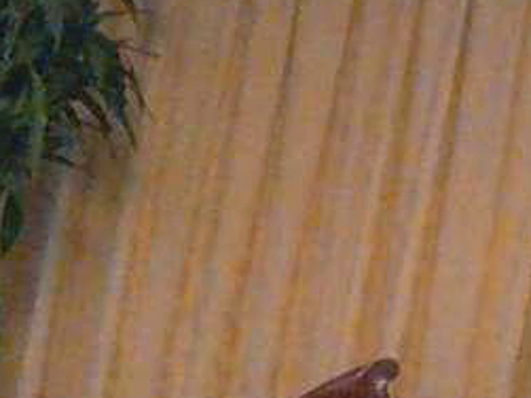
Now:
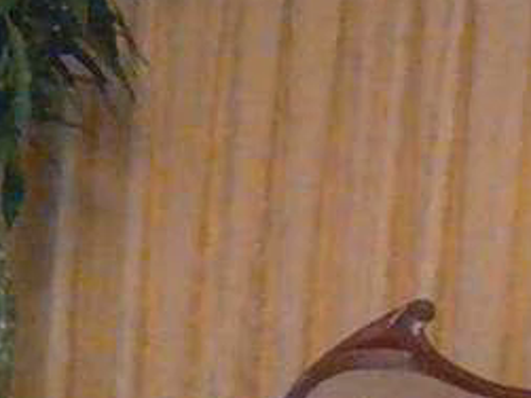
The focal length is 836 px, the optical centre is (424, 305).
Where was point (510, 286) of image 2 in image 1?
[471, 354]
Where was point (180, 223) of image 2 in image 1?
[164, 267]
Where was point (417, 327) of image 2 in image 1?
[381, 383]
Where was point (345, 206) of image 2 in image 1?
[322, 265]
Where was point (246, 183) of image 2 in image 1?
[230, 235]
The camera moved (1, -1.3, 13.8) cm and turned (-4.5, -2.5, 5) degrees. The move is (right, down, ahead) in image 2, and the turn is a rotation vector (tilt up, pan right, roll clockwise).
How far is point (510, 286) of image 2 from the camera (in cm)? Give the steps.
Match in image 1: (471, 354)
Lens distortion: small
Without the rotation = (471, 354) rotated by (4.5, 2.5, -5) degrees = (509, 283)
Shift in y = 283 - 286 = -3 px, too small to triangulate
Depth ≈ 240.4 cm
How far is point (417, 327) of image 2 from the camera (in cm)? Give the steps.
Match in image 1: (381, 383)
Lens distortion: small
Without the rotation = (381, 383) rotated by (4.5, 2.5, -5) degrees = (422, 319)
Shift in y = 319 - 327 = -8 px, too small to triangulate
Depth ≈ 188.2 cm
